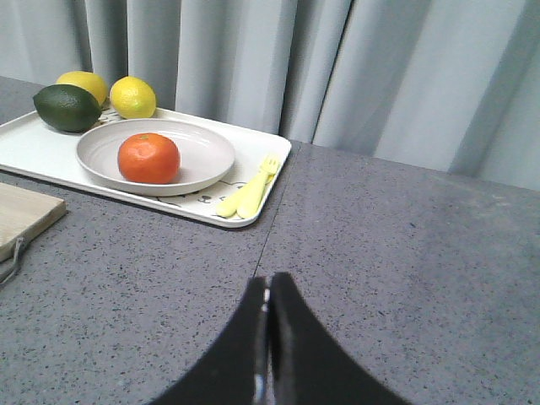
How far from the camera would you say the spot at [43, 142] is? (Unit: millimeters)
569
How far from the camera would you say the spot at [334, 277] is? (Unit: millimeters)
418
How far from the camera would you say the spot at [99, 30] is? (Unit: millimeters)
698
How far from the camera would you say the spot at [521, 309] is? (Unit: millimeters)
417
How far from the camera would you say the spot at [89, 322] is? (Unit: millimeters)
328
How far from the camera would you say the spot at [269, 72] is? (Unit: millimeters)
664
